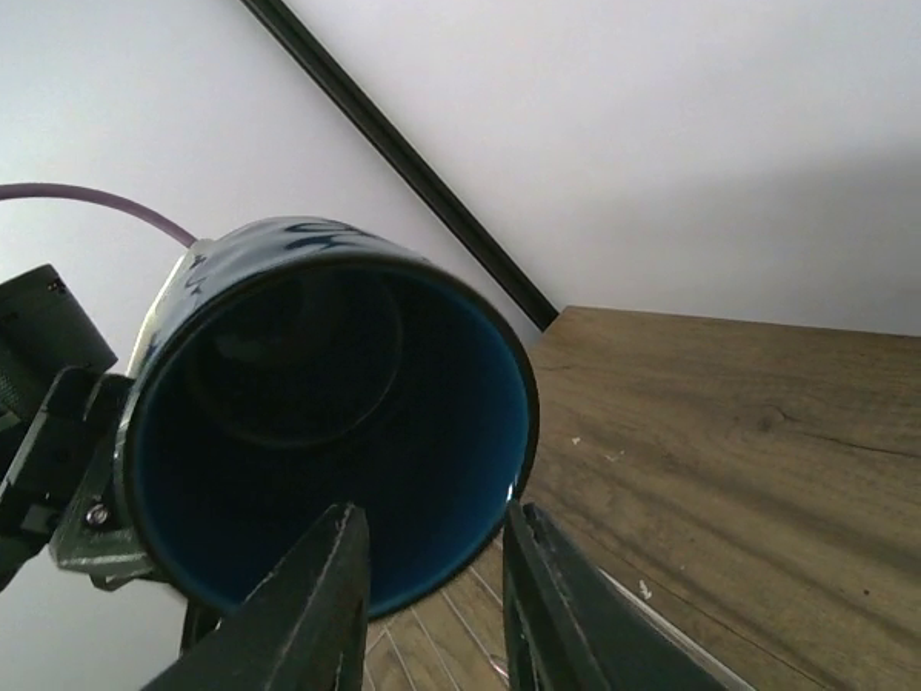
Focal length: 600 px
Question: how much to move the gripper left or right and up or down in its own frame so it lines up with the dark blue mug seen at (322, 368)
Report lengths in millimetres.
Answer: Left 38 millimetres and down 28 millimetres

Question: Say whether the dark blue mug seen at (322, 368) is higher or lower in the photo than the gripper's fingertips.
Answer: Higher

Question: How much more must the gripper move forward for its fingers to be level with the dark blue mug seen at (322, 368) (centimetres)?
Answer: 10.3 centimetres

